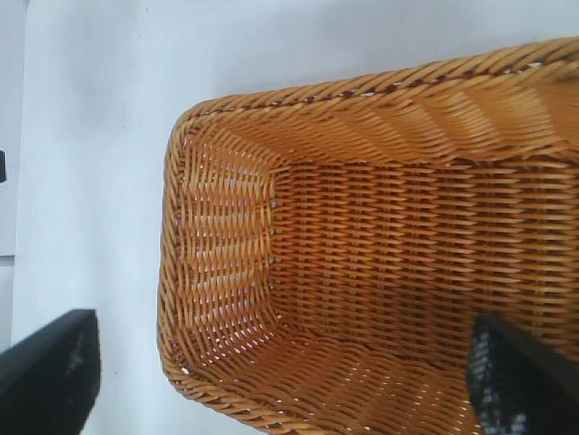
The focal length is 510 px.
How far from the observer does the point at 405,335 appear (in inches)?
12.10

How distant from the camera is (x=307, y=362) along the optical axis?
32.6 centimetres

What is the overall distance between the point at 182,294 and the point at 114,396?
253mm

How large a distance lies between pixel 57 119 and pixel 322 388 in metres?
0.490

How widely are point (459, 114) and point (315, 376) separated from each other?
0.171 metres

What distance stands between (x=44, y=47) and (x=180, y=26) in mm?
272

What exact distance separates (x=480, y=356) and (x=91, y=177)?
526 millimetres

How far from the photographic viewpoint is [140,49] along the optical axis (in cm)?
51.0

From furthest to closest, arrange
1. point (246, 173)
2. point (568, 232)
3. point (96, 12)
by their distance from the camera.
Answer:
point (96, 12) > point (246, 173) > point (568, 232)

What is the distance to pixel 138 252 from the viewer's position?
0.510 m

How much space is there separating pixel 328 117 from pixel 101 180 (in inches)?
14.20

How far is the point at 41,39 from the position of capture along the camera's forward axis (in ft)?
2.134

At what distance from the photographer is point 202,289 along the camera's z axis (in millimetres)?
356

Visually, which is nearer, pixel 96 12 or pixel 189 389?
pixel 189 389

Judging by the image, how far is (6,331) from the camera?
72.1cm

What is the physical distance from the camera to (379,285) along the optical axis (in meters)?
0.319

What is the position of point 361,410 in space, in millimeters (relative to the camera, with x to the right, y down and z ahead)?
(37, 101, 273)

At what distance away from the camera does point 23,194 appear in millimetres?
685

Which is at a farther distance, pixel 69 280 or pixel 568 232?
pixel 69 280

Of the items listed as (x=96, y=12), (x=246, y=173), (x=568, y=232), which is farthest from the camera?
(x=96, y=12)

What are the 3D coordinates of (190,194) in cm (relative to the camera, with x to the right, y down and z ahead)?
(-6.6, -1.5, 34.7)

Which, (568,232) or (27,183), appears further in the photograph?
(27,183)

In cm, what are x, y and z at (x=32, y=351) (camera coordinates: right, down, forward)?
(-4.7, 2.4, 9.6)
